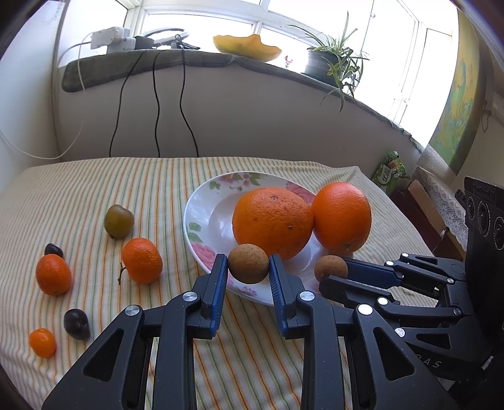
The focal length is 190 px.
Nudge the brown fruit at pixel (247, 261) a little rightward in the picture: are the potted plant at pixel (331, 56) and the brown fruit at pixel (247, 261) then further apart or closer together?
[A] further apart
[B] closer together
[B]
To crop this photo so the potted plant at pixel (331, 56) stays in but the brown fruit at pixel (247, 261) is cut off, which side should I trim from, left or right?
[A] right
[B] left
[B]
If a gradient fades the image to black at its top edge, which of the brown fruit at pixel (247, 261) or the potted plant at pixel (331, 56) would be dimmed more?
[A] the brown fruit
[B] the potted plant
[B]
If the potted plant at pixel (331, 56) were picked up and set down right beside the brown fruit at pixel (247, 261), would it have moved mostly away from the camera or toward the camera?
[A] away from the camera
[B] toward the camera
[B]
